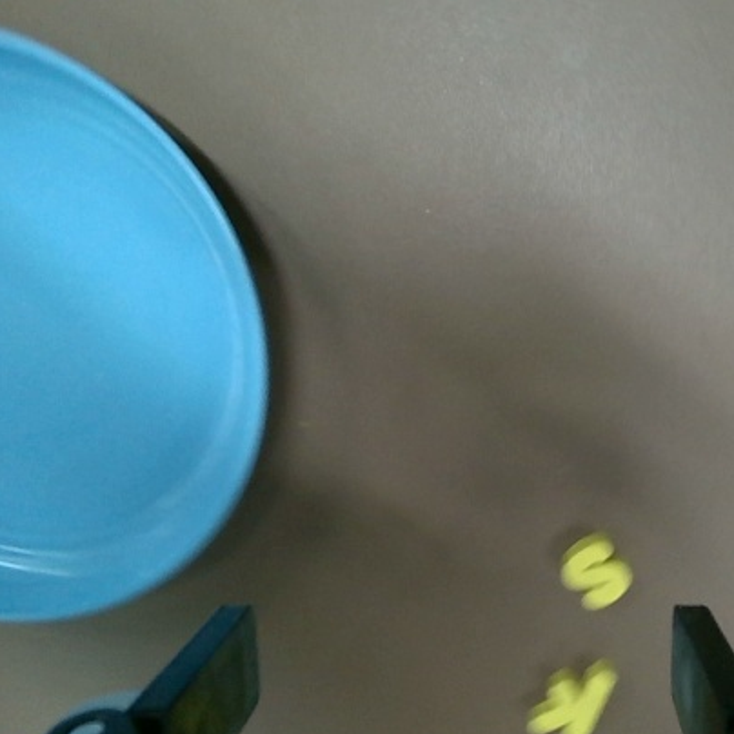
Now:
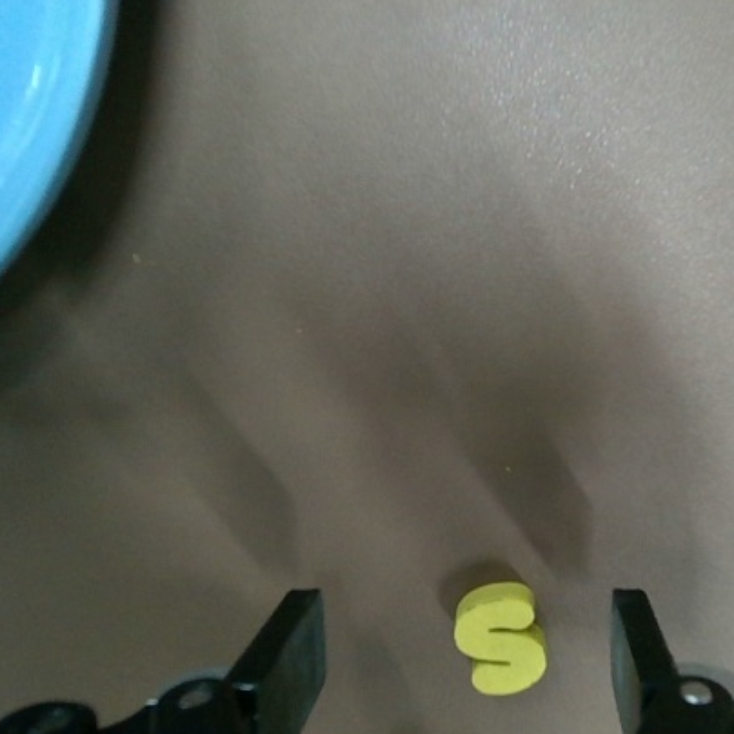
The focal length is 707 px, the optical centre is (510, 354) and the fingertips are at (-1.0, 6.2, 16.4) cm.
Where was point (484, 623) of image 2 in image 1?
[579, 567]
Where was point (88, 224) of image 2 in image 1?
[273, 415]
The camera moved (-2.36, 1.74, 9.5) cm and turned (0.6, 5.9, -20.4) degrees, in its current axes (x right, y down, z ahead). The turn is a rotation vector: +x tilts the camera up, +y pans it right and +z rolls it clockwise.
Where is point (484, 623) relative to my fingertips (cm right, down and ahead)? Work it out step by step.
Match in image 1: (579, 567)
Lens distortion: small
With the camera's turn undone = (579, 567) rotated by (-0.6, -5.9, 20.4) degrees = (428, 573)
Parallax in x = 428 - 484 = -56 px
Pixels from centre = 428 - 510 = -82 px
Depth = (focal length * move right - pixels from centre * move ahead) / parallax = (707 * (-2.36) - (-82) * 9.5) / (-56) = (-1668.52 - (-779)) / (-56) = -889.52 / (-56) = 15.9 cm
Right of the camera = (x - centre x) * depth / focal length = (484 - 510) * 15.9 / 707 = -0.6 cm
Down from the camera = (y - centre y) * depth / focal length = (623 - 354) * 15.9 / 707 = 6.0 cm
Offset = (right, down, depth) - fingertips = (-0.6, 6.0, 15.9) - (-1.0, 6.2, 16.4) = (0.4, -0.2, -0.5) cm
Would closing now pinch that exact spot? yes
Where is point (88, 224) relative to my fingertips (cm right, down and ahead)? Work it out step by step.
Match in image 1: (273, 415)
Lens distortion: small
With the camera's turn undone = (273, 415) rotated by (-0.6, -5.9, 20.4) degrees = (182, 322)
Parallax in y = 322 - 224 = 98 px
Pixels from centre = 322 - 354 = -32 px
Depth = (focal length * move down - pixels from centre * move ahead) / parallax = (707 * 1.74 - (-32) * 9.5) / 98 = (1230.18 - (-304)) / 98 = 1534.18 / 98 = 15.7 cm
Right of the camera = (x - centre x) * depth / focal length = (88 - 510) * 15.7 / 707 = -9.4 cm
Down from the camera = (y - centre y) * depth / focal length = (224 - 354) * 15.7 / 707 = -2.9 cm
Offset = (right, down, depth) - fingertips = (-9.4, -2.9, 15.7) - (-1.0, 6.2, 16.4) = (-8.4, -9.1, -0.7) cm
Would closing now pinch that exact spot? no
